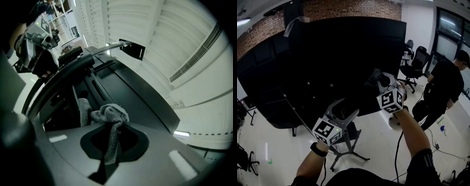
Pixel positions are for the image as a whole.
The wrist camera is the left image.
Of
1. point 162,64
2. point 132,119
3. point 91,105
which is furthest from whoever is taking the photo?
point 162,64

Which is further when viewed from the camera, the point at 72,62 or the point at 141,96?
the point at 141,96

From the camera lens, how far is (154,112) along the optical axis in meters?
0.200

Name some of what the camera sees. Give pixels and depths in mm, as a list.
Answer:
- cloth (109, 116): 91 mm

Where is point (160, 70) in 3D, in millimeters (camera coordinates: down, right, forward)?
(-564, 1102, 1090)

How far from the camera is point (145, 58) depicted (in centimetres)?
125.0

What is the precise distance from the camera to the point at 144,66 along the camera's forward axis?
1.466m

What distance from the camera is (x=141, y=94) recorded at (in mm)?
240

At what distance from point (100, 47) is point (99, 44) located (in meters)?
0.200

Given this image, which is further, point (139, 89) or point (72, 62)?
point (139, 89)

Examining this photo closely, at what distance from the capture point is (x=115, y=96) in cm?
22.5

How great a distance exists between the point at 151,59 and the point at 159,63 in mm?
228

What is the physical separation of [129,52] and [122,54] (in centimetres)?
186.6

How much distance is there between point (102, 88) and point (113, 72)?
18.7cm

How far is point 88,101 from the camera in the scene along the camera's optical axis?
0.134m

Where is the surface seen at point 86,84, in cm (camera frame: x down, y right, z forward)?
(-2.5, -9.5, 15.9)

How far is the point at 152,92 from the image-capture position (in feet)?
0.840

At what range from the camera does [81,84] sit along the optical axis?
0.160m
